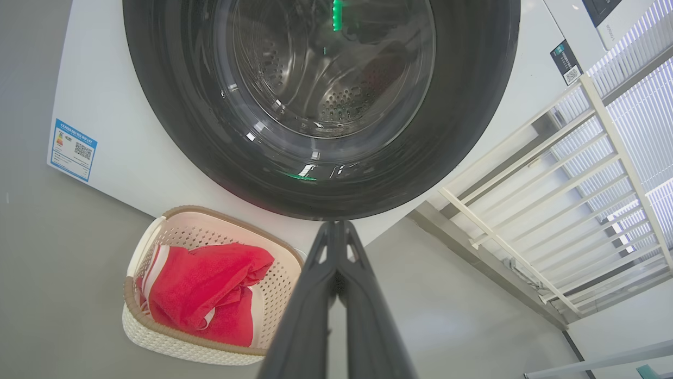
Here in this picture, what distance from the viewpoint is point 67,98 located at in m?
0.402

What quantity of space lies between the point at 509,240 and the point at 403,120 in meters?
2.018

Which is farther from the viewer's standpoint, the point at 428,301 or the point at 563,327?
the point at 563,327

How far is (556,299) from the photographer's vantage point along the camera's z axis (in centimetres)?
228.9

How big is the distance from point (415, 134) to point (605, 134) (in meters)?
1.655

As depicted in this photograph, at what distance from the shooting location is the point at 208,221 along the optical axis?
51.2cm

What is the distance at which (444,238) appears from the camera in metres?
1.736

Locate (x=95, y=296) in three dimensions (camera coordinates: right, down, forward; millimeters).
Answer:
(-401, 177, 414)

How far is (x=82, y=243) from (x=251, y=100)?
0.400 metres

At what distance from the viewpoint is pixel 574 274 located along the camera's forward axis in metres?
2.131

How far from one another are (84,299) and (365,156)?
0.515m

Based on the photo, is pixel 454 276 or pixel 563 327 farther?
pixel 563 327

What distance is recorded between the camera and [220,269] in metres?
0.449

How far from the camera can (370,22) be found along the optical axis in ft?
1.205

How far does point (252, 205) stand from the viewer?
526mm

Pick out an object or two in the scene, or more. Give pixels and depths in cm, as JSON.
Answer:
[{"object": "white railing", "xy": [558, 212], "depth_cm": 177.6}, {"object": "door", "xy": [477, 103], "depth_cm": 36.9}]

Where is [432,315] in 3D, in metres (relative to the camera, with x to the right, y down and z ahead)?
(0.403, 0.530, 1.075)

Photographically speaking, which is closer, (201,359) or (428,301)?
(201,359)
